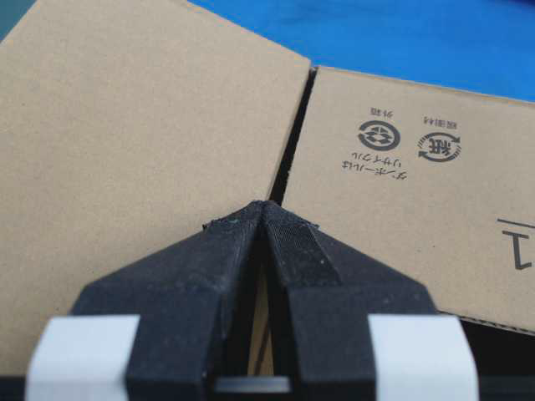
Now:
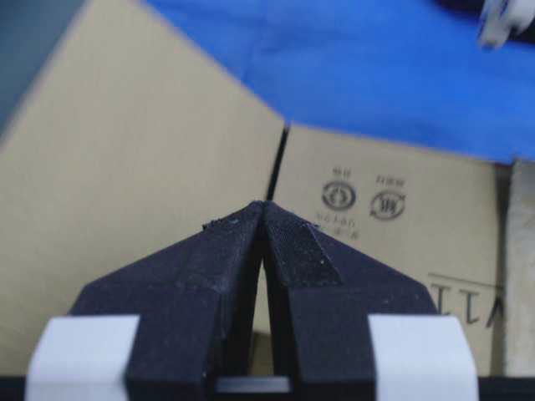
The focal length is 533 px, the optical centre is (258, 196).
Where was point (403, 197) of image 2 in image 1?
[457, 139]
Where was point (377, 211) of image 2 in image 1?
[427, 152]
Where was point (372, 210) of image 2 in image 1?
[421, 150]
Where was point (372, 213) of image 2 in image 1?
[421, 153]
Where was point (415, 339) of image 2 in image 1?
on the gripper
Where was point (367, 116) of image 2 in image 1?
hidden
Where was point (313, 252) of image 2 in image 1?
on the gripper
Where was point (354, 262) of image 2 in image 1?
on the gripper
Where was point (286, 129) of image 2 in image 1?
[313, 71]
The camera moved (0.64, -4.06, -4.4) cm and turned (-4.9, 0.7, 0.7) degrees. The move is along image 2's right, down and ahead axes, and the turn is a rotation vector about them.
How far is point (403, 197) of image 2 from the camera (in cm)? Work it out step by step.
In image 1: (457, 139)
Lens distortion: small
Without the rotation = (457, 139) rotated by (4.9, -0.7, -0.7) degrees = (451, 90)
Parallax in y = 90 - 197 = -107 px
Pixels from centre = 90 - 196 = -106 px
Depth = (focal length × move down - pixels from centre × move ahead) / parallax = (533 × (-4.06) - (-106) × (-4.4)) / (-107) = (-2163.98 - 466.4) / (-107) = -2630.38 / (-107) = 24.6 cm
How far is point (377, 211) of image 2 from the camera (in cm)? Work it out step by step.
In image 1: (427, 152)
Lens distortion: small
Without the rotation = (427, 152) rotated by (4.9, -0.7, -0.7) degrees = (421, 104)
Parallax in y = 104 - 211 = -107 px
Pixels from centre = 104 - 196 = -92 px
Depth = (focal length × move down - pixels from centre × move ahead) / parallax = (533 × (-4.06) - (-92) × (-4.4)) / (-107) = (-2163.98 - 404.8) / (-107) = -2568.78 / (-107) = 24.0 cm
